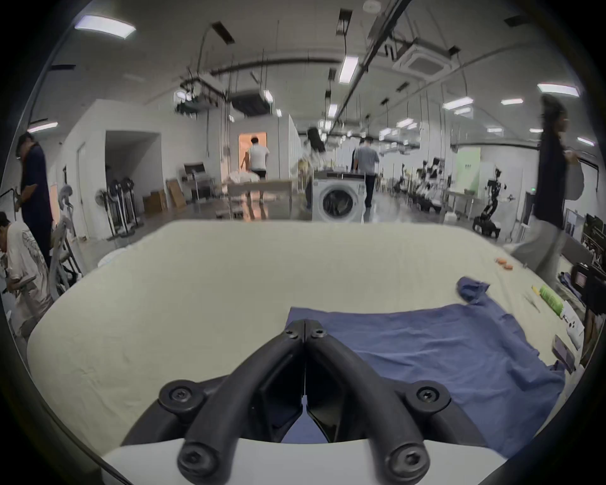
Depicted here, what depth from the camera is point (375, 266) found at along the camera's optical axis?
19.88 inches

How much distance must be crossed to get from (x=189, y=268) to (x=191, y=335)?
0.892ft

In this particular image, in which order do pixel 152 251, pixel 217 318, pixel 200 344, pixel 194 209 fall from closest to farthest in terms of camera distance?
pixel 200 344 < pixel 217 318 < pixel 152 251 < pixel 194 209

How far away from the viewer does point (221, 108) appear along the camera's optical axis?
15.497 ft

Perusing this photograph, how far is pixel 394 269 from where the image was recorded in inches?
19.03

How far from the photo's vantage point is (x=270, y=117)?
18.160 feet

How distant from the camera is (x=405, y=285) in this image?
410mm

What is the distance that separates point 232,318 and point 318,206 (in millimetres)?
1772

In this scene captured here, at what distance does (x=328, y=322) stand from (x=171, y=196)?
5702 millimetres

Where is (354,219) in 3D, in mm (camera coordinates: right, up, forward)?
(589, 267, 2011)

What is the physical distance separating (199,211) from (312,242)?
4090 millimetres

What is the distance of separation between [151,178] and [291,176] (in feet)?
16.155

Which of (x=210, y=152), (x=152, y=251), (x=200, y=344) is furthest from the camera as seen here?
(x=210, y=152)

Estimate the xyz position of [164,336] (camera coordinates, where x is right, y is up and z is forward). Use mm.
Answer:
(-265, -179, 243)

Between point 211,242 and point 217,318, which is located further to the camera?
point 211,242

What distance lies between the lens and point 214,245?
628 millimetres

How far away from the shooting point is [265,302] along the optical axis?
368 millimetres

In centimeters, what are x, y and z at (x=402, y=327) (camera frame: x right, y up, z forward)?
(18.7, -16.1, 28.2)

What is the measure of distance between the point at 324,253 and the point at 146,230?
3645 mm

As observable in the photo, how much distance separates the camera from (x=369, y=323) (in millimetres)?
298

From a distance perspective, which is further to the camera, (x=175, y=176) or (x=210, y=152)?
(x=210, y=152)

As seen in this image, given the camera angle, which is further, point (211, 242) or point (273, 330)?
point (211, 242)

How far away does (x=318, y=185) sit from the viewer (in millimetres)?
1871
